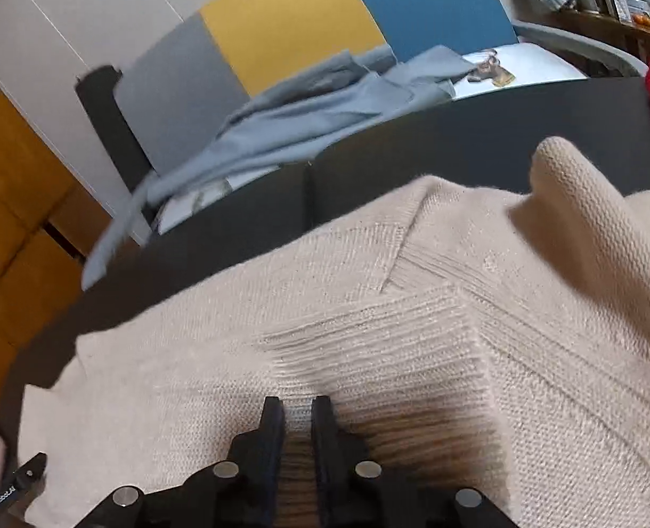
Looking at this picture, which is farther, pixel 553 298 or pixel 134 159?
pixel 134 159

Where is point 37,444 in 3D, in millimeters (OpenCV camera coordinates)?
(-258, 149, 173)

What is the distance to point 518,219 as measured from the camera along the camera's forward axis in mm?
128

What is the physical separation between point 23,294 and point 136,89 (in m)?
0.747

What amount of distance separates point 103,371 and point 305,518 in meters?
0.175

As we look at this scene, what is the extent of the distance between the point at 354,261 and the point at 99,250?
0.692 meters

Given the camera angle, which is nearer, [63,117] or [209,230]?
[209,230]

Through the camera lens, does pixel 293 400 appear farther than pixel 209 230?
No

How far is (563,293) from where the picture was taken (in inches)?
3.92

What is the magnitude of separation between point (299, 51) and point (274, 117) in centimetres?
21.4

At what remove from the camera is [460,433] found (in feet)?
0.269

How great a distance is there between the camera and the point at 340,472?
0.065m

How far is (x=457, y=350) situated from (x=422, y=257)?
0.157 feet

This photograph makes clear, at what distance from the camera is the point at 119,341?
0.190 metres

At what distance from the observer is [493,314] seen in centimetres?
10.7

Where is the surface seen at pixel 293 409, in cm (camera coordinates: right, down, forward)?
(-1.1, 5.1, 10.8)

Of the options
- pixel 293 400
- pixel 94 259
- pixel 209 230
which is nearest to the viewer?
pixel 293 400

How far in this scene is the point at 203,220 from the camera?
0.328 m

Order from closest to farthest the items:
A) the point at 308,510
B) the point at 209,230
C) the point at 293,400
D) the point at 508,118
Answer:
the point at 308,510, the point at 293,400, the point at 508,118, the point at 209,230

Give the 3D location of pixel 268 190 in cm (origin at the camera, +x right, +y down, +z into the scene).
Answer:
(-5.2, -7.0, 30.1)

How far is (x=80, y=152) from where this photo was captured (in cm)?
104.7

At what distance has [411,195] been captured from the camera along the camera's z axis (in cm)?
15.2

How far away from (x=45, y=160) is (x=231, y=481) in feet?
5.026
